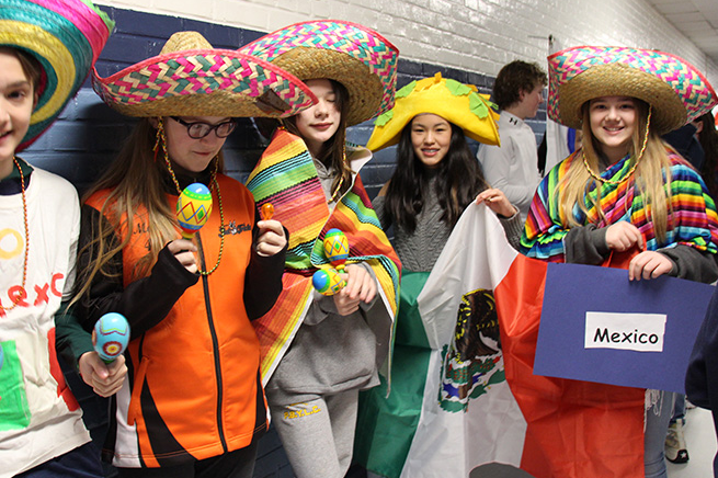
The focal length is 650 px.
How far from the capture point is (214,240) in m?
1.67

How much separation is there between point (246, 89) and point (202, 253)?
43cm

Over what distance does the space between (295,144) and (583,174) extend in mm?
1079

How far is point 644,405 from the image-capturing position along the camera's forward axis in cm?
217

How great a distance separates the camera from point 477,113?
269 cm

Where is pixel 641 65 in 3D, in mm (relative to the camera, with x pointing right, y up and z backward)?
(939, 578, -2164)

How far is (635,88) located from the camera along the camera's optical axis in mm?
2209

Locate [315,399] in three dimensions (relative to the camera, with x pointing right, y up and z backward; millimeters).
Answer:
(-136, -493, -1995)

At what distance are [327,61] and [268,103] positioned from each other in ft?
1.42

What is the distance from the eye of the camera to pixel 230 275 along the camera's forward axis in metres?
1.68

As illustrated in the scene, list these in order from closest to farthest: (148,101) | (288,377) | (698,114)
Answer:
(148,101) < (288,377) < (698,114)

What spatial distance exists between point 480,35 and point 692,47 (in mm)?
9947

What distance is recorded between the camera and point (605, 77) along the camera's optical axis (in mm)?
2213

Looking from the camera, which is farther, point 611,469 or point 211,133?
point 611,469

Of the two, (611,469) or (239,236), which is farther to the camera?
(611,469)

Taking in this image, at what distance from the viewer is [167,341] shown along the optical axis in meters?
1.60

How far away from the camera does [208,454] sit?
1.63 m

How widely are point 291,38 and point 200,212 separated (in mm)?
765

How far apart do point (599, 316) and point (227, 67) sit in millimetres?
1398

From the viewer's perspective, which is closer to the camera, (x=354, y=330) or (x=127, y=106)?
(x=127, y=106)

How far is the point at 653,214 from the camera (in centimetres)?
213

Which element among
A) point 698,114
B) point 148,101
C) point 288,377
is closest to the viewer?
point 148,101

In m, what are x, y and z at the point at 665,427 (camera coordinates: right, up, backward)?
(1.05, -0.64, -2.25)
